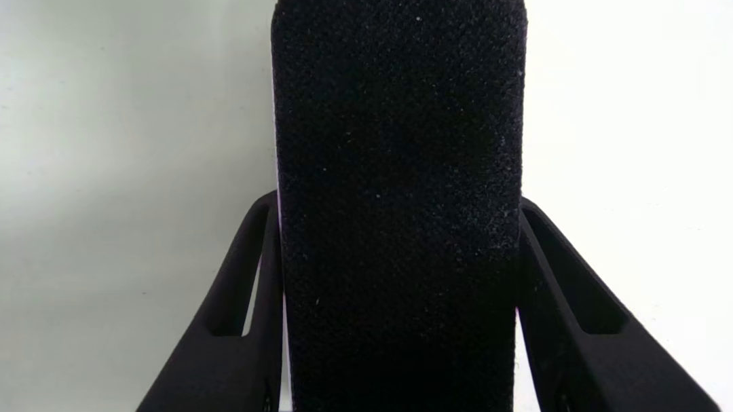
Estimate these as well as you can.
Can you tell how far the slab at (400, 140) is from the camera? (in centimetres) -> 9.6 cm
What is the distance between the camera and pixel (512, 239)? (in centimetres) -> 10.2 cm
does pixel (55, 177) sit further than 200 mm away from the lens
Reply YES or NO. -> NO
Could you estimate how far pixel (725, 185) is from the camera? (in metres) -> 0.134 m
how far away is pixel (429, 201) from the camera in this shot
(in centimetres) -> 10.0 cm
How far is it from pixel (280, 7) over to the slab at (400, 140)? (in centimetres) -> 3.7 cm
